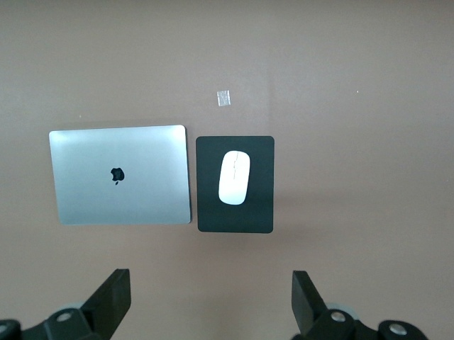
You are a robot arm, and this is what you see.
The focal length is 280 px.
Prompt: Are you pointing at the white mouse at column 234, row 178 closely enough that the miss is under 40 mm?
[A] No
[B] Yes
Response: [B] Yes

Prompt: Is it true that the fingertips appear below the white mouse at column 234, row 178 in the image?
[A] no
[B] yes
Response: [B] yes

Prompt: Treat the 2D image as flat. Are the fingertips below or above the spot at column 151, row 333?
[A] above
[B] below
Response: [A] above

